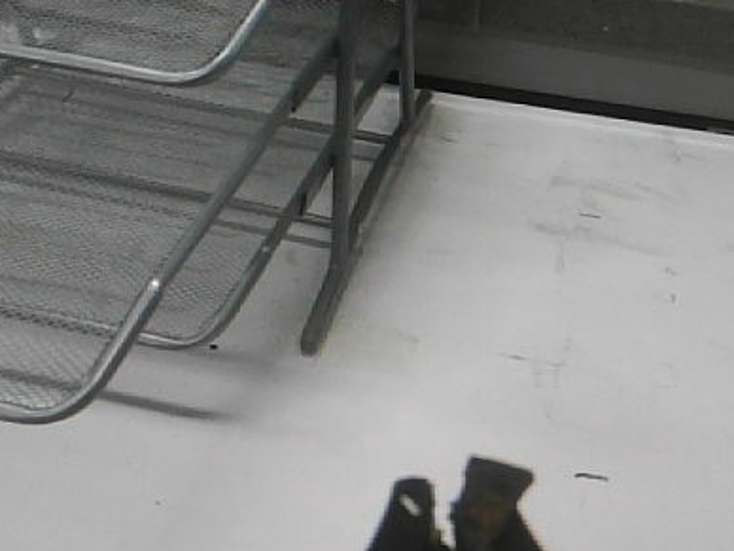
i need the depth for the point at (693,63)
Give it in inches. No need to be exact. Depth: 25 in.
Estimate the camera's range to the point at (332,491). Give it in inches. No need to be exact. Roughly 16 in.
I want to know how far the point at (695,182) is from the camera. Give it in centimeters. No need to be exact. Approximately 61 cm.
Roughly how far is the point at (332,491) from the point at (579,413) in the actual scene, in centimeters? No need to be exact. ~13 cm
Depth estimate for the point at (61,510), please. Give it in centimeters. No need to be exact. Around 41 cm.
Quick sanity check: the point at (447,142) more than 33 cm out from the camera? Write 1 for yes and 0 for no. 1
